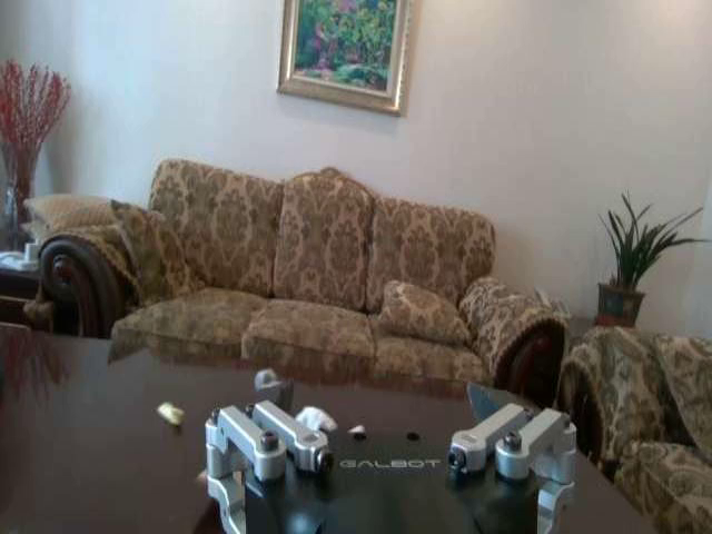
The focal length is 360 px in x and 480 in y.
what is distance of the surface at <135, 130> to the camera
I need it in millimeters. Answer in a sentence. The z-distance from the camera to the surface at <135, 130> is 2331 millimeters.
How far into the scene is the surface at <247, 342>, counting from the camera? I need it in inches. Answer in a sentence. In camera coordinates, the surface at <247, 342> has a depth of 59.9 inches.
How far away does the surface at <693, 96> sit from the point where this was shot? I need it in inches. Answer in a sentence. The surface at <693, 96> has a depth from the camera of 96.1 inches.
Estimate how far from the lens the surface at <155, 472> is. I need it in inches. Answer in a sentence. The camera sees the surface at <155, 472> at a depth of 26.3 inches.
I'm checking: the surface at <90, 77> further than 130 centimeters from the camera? yes
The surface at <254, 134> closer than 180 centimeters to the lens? no
